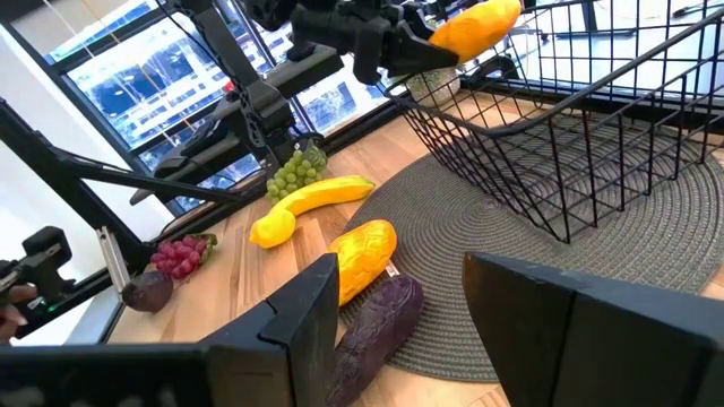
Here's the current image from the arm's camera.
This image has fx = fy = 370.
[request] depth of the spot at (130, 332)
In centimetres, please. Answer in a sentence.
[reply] The estimated depth of the spot at (130, 332) from the camera is 53.0 centimetres.
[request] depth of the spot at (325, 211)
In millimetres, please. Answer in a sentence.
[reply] The spot at (325, 211) sits 558 millimetres from the camera.
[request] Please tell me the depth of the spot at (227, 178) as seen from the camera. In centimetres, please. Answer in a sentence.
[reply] The z-distance from the camera to the spot at (227, 178) is 108.1 centimetres.
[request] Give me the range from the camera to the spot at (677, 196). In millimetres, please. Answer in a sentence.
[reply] From where the picture was taken, the spot at (677, 196) is about 290 millimetres away.
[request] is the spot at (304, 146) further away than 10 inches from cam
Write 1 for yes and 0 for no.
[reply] 1
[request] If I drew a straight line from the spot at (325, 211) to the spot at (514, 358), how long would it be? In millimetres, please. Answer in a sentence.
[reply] The straight-line distance between the spot at (325, 211) and the spot at (514, 358) is 491 millimetres.
